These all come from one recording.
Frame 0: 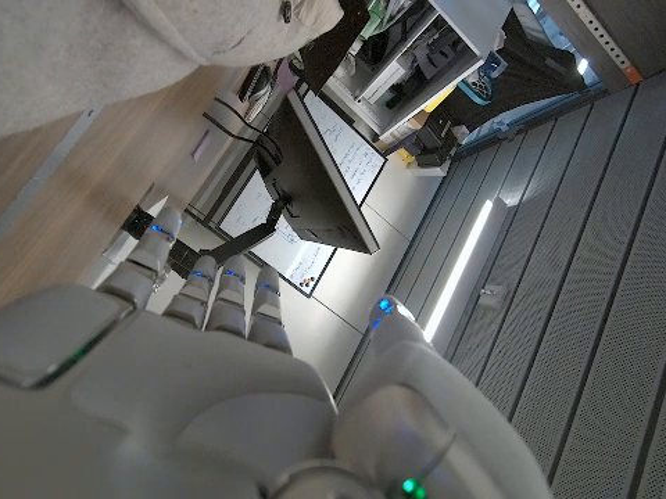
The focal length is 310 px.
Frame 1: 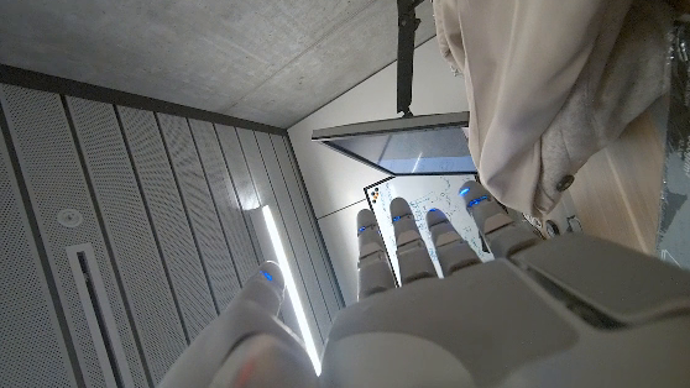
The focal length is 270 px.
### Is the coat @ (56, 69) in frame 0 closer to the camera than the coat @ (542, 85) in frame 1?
yes

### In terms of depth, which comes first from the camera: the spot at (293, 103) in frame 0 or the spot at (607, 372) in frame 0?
the spot at (293, 103) in frame 0

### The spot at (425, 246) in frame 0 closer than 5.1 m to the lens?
yes

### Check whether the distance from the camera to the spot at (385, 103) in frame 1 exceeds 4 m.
no

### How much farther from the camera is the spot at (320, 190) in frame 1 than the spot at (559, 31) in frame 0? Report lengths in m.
0.65 m

